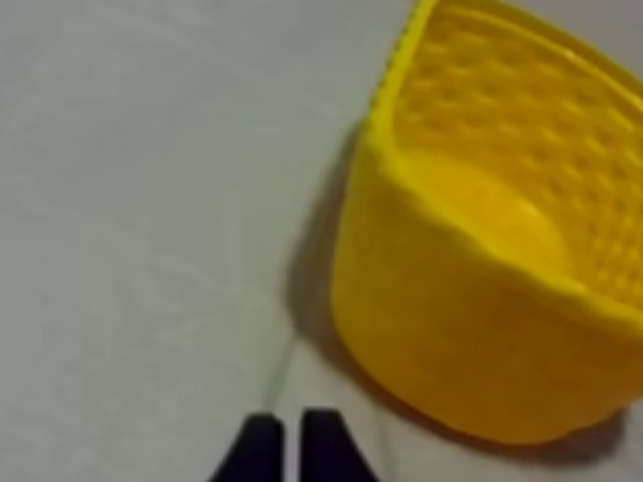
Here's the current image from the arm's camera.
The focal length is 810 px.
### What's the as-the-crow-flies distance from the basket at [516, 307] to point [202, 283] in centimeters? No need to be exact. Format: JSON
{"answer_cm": 14}

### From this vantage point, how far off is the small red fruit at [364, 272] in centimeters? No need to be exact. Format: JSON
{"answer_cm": null}

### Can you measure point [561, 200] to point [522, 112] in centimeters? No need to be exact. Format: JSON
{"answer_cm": 6}

